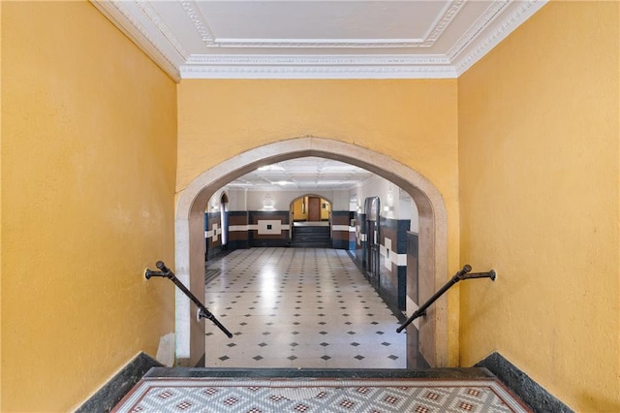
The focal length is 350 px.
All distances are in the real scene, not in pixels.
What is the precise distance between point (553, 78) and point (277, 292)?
794 cm

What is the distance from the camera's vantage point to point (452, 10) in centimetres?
249

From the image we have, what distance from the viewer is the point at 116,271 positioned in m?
2.35

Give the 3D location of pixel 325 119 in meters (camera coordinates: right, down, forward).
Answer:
(0.16, -0.86, 3.43)

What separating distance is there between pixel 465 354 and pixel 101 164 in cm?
340

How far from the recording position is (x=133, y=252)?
101 inches

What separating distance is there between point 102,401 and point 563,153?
313 centimetres

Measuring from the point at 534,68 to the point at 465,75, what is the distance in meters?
1.07

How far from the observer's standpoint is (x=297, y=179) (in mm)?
13008

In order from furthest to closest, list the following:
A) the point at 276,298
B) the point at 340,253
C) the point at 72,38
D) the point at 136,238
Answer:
the point at 340,253
the point at 276,298
the point at 136,238
the point at 72,38

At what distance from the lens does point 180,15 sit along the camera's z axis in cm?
254

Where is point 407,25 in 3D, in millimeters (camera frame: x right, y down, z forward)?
(766, -1421, 2723)

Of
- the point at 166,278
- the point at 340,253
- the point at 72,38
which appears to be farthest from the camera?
the point at 340,253

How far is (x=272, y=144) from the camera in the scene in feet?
11.2

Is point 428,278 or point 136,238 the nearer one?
point 136,238

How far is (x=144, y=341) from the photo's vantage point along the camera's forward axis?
109 inches

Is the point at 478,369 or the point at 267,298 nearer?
the point at 478,369

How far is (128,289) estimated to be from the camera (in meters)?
2.51

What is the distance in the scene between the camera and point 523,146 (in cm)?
233

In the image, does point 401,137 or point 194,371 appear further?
point 401,137

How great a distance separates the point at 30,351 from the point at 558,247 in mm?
2817

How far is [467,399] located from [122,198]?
2755mm

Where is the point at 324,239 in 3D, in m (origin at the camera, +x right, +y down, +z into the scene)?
(0.82, 1.94, 20.11)
